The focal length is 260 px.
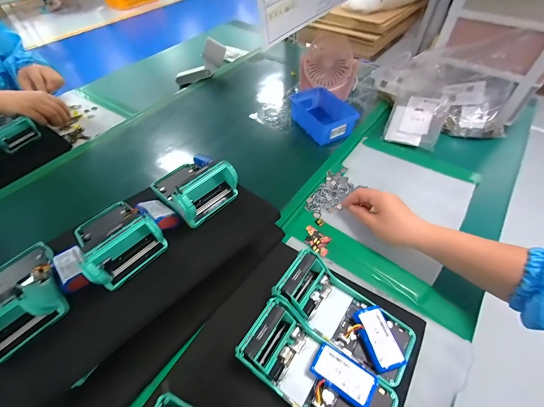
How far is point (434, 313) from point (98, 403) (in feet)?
1.426

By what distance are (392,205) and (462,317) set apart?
0.586 feet

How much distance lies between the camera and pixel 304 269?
330 mm

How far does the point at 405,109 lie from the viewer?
62.7 centimetres

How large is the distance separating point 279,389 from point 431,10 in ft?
2.957

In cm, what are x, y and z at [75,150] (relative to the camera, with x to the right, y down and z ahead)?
(-46.1, -12.5, 62.0)

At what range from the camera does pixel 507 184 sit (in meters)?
0.531

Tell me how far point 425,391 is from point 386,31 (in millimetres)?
2632

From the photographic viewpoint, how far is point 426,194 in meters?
0.500

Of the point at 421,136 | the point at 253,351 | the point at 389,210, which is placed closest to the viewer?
the point at 253,351

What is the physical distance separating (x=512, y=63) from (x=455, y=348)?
604 mm

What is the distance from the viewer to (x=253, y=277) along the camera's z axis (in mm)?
409

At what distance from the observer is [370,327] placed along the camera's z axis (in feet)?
1.020

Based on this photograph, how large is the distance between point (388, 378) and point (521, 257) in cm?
20.5

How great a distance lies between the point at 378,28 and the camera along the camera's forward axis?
2248 millimetres

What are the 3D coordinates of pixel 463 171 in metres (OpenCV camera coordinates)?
(0.391, -0.066, 0.539)

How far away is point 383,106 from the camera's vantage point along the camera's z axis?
675 millimetres

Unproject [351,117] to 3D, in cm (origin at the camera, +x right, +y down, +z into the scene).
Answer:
(16.7, -18.2, 55.8)

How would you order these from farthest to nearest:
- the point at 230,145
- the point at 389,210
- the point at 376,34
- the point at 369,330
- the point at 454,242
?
the point at 376,34 > the point at 230,145 > the point at 389,210 > the point at 454,242 > the point at 369,330

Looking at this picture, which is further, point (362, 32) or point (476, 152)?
point (362, 32)

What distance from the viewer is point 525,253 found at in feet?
0.994

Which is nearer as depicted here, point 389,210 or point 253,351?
point 253,351

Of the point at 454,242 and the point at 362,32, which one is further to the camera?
the point at 362,32
